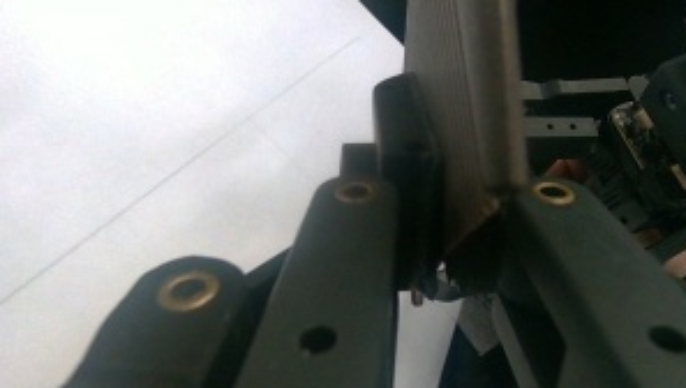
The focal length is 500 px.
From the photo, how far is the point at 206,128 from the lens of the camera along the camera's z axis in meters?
0.307

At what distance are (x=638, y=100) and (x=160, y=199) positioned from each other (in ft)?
0.765

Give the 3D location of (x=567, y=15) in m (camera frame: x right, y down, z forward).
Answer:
(0.367, -0.293, 0.773)

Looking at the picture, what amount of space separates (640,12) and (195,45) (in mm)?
727

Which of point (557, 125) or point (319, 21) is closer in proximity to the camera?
point (557, 125)

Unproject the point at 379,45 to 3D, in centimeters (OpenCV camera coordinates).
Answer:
(3.8, -14.9, 49.4)

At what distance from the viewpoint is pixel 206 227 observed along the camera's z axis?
10.80 inches

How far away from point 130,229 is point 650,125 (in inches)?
9.40

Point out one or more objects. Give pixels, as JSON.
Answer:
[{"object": "toothed blade", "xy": [465, 63]}]

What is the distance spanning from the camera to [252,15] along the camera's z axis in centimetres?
39.2

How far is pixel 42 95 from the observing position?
0.845ft

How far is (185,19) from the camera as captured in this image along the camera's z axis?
34.4 centimetres

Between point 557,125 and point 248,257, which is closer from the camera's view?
point 557,125

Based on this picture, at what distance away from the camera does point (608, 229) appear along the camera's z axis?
6.9 cm

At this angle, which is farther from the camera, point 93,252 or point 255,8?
point 255,8

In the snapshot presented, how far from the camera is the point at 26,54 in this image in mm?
263

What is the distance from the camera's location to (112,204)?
0.251 meters
